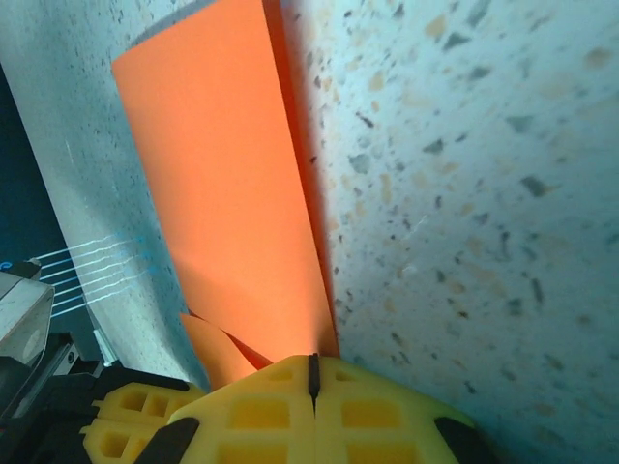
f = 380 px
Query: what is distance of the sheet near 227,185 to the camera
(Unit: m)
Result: 0.097m
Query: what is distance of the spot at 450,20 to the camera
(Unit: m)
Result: 0.045m
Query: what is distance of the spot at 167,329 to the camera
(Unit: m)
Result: 0.222m
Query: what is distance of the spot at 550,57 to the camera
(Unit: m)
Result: 0.039m
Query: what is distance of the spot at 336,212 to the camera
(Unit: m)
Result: 0.073m
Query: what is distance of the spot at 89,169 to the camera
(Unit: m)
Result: 0.257m
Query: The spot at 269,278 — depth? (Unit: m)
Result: 0.097m
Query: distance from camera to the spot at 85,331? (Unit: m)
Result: 0.703m
